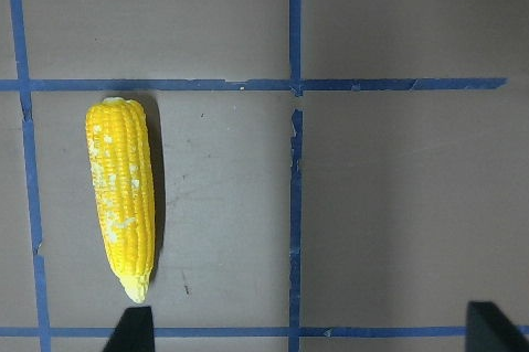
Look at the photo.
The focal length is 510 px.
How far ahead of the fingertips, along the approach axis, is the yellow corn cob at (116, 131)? about 27 cm
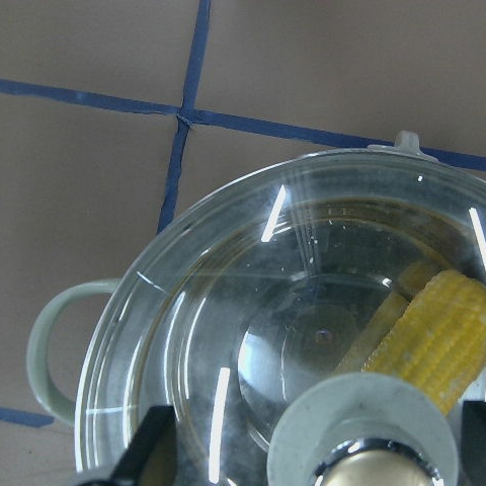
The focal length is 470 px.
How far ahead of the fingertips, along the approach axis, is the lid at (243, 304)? about 14 cm
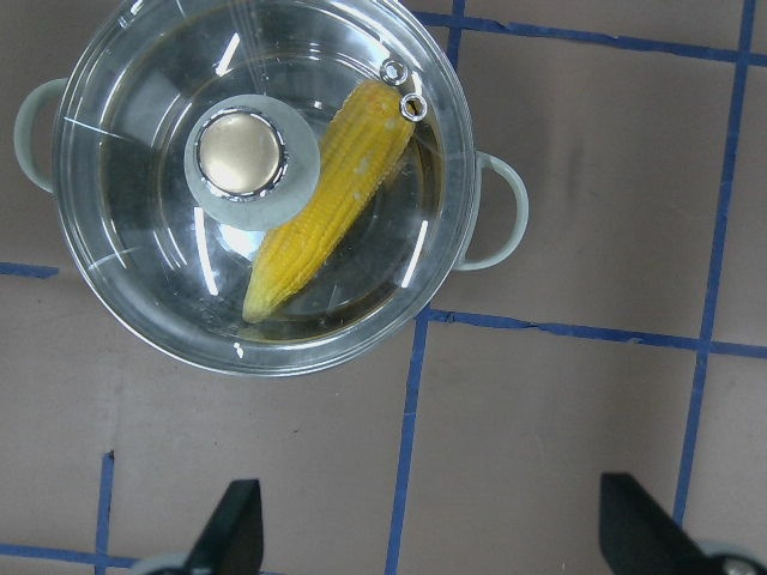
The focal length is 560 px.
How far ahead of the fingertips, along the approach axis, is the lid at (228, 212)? about 13 cm
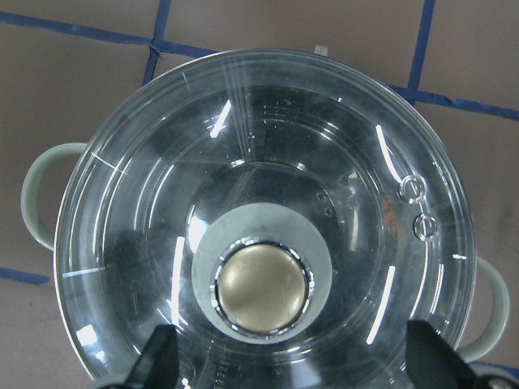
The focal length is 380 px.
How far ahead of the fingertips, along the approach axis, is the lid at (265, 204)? about 3 cm
